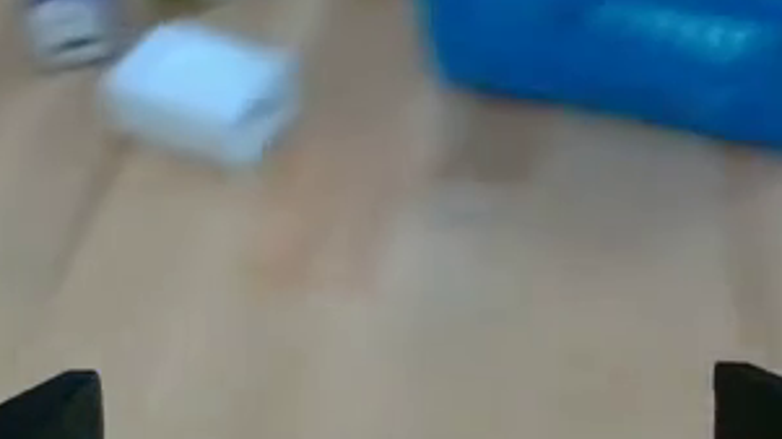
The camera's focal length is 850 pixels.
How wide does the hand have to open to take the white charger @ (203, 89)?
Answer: approx. 1.6 inches
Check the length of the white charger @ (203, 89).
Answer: approx. 2.3 inches
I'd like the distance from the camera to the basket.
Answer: approx. 9.3 inches
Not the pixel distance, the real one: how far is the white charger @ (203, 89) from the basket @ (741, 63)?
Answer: approx. 6.1 inches
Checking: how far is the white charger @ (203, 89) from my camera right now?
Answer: approx. 10.1 inches
